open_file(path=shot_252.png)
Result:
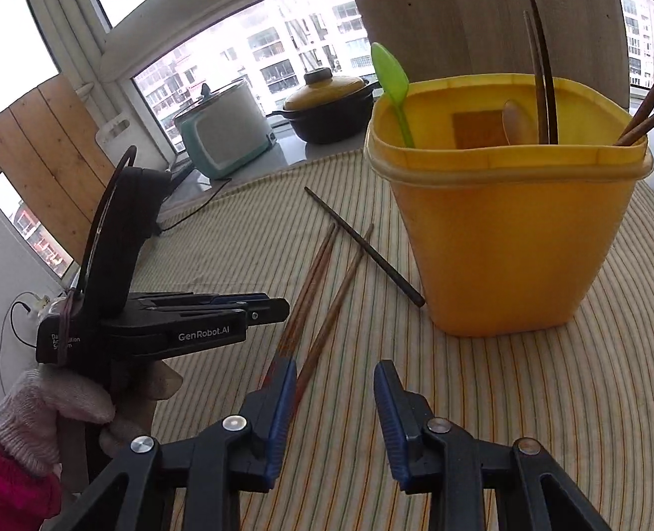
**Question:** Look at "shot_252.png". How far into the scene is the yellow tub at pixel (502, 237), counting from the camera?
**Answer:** approximately 114 millimeters

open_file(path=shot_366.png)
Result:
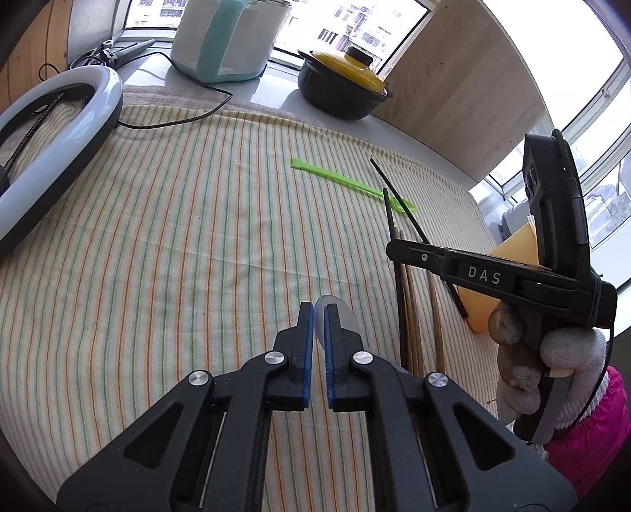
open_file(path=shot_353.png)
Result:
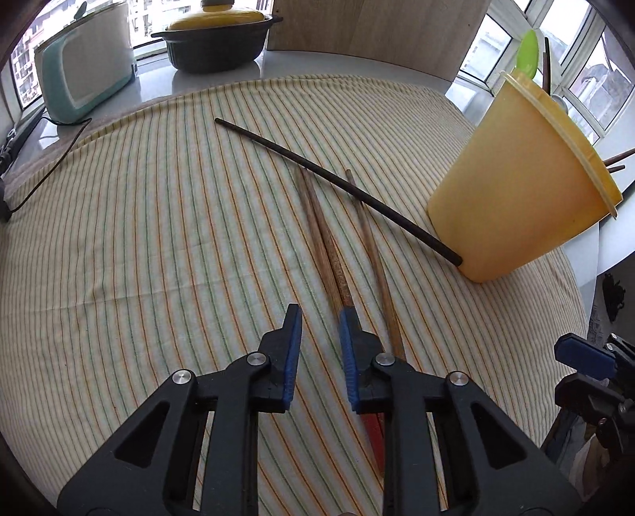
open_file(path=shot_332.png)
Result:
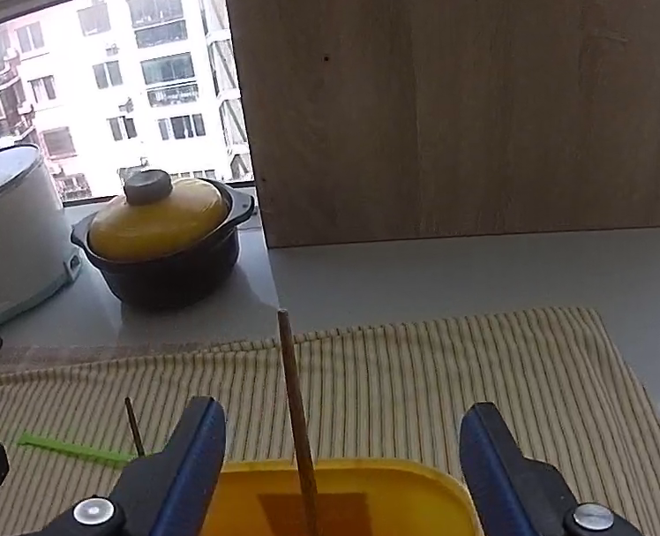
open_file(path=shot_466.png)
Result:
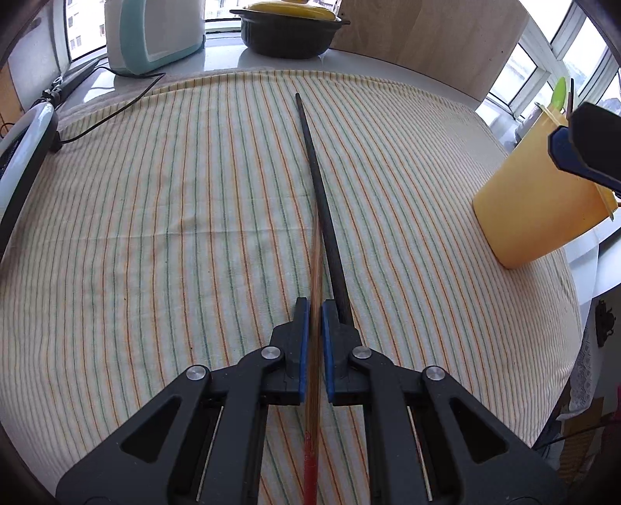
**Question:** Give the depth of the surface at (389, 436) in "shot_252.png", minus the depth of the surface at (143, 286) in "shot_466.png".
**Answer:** -28 millimeters

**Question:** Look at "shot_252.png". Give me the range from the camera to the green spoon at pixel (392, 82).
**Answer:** approximately 155 millimeters

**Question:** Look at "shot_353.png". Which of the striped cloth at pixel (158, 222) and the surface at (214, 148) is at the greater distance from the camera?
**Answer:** the surface at (214, 148)

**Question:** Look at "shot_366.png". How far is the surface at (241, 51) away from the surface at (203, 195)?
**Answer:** approximately 238 millimeters

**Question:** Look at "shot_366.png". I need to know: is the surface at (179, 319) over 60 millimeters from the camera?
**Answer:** yes

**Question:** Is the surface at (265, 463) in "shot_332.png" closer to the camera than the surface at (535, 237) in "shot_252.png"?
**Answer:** no

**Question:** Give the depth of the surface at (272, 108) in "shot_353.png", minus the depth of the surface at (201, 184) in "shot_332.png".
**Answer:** -334 millimeters

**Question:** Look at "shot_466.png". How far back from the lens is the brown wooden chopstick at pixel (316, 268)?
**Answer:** approximately 137 millimeters

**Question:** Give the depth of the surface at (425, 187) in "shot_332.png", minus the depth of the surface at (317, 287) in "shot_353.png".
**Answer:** 420 millimeters

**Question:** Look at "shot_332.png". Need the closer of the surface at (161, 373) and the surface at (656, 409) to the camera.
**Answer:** the surface at (656, 409)

